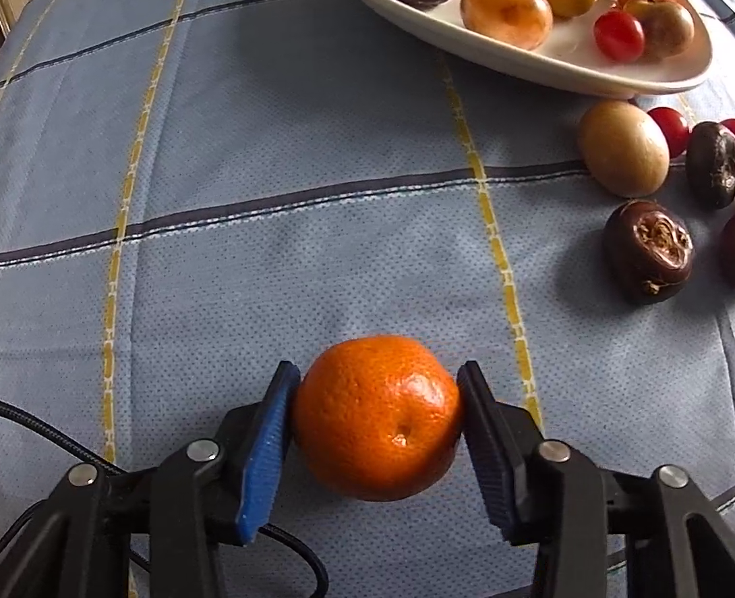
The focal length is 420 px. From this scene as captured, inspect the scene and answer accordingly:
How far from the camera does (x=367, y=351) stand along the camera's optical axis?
101 mm

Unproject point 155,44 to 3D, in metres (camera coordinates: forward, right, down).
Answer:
(0.200, -0.136, -0.157)

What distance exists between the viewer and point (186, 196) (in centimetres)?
16.3

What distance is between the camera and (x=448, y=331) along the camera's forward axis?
0.143 meters

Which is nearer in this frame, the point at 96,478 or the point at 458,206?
the point at 96,478

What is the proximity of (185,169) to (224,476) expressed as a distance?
0.142 meters

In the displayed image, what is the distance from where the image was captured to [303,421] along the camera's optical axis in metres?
0.098

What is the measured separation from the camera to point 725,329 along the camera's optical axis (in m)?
0.135

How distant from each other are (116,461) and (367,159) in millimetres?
159

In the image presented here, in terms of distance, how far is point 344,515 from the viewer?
0.407ft

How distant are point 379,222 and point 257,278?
51 mm

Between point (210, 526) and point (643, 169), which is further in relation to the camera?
point (643, 169)

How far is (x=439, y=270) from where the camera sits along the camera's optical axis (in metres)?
0.149

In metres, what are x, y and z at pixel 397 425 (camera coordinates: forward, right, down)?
(0.093, 0.007, 0.029)

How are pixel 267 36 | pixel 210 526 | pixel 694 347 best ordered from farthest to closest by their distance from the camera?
pixel 267 36 > pixel 694 347 > pixel 210 526

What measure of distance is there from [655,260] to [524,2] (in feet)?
0.400

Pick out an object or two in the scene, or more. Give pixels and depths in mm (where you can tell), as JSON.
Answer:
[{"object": "tangerine", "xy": [378, 416], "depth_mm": 93}, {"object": "blue checked tablecloth", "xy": [249, 163], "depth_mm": 166}, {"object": "white oval plate", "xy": [620, 72]}]

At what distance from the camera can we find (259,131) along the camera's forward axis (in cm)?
17.2
